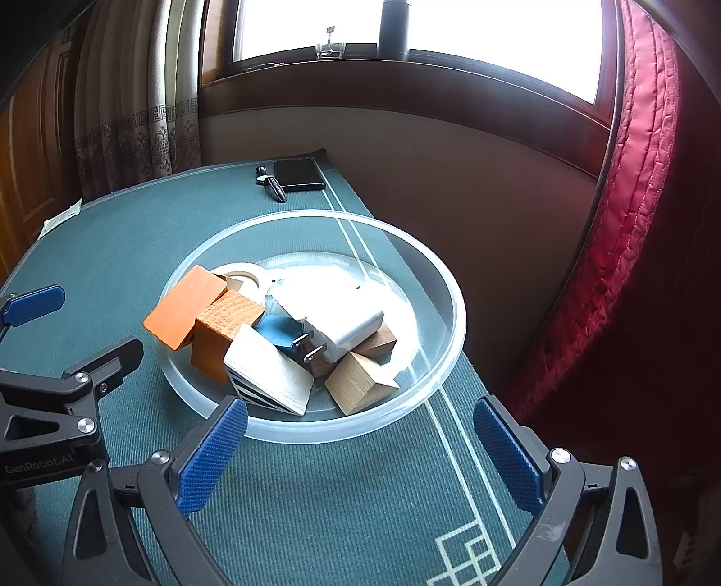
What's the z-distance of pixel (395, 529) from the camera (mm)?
Its depth is about 115 millimeters.
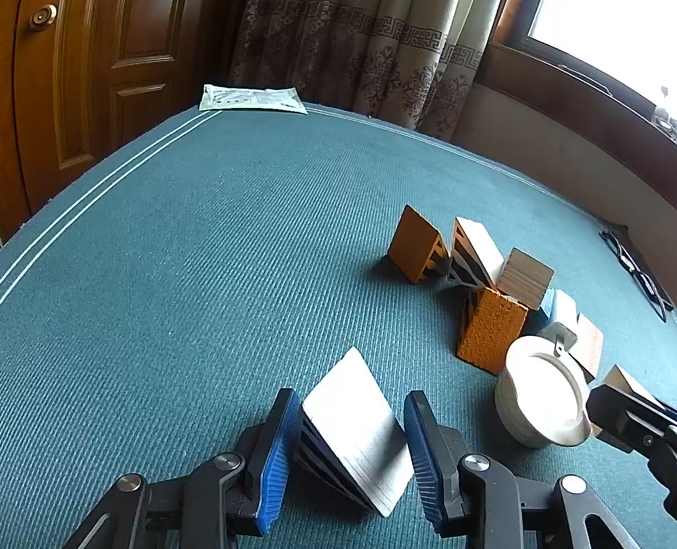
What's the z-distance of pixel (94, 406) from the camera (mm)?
Its depth is about 103 millimeters.
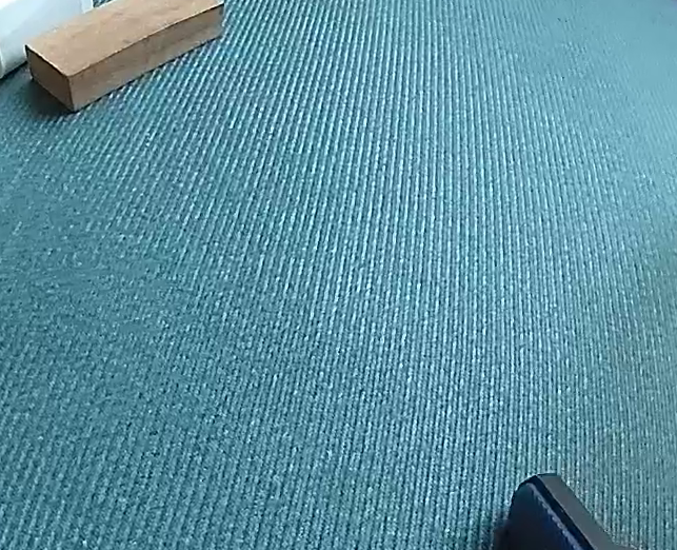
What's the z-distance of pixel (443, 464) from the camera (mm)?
Its depth is about 123 millimeters.
